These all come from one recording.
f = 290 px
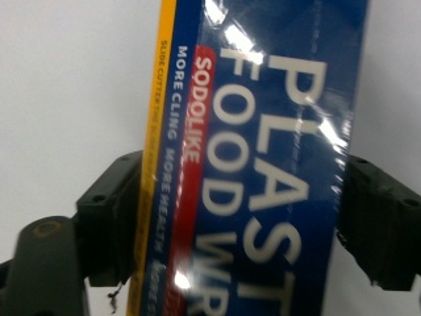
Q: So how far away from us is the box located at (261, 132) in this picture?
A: Roughly 2.8 in.
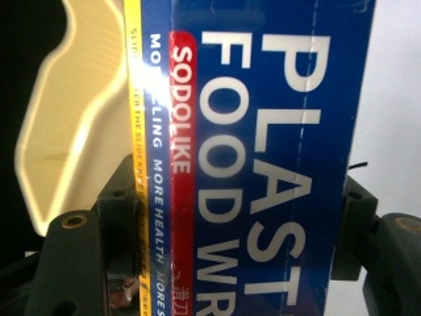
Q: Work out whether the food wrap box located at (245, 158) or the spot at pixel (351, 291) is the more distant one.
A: The spot at pixel (351, 291).
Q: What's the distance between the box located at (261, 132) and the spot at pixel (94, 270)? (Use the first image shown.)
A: Roughly 2.2 in.
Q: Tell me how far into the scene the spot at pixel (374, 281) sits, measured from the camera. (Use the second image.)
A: Roughly 2.9 in.
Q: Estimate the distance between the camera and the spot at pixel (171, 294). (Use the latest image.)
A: Roughly 3.0 in.
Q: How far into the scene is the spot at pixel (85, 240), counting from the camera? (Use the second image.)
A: Roughly 2.4 in.
